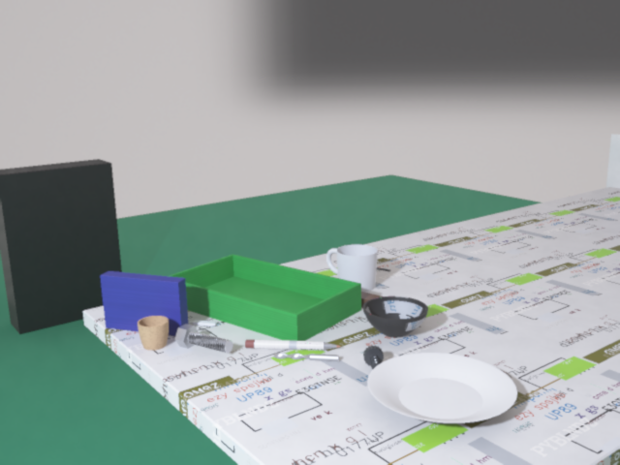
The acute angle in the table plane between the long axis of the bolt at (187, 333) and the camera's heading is 59 degrees.
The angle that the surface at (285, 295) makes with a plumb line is 90 degrees.
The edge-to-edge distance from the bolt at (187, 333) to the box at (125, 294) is 1.8 cm.
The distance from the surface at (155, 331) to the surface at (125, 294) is 10.8 cm.
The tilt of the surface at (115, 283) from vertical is 0 degrees.
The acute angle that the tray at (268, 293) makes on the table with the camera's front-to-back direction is 52 degrees.
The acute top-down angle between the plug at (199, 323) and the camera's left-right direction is 13 degrees.
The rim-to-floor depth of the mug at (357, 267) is 6.9 cm.
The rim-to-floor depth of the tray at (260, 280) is 4.5 cm.
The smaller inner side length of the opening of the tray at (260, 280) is 16.8 cm.
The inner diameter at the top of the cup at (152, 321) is 4.2 cm.
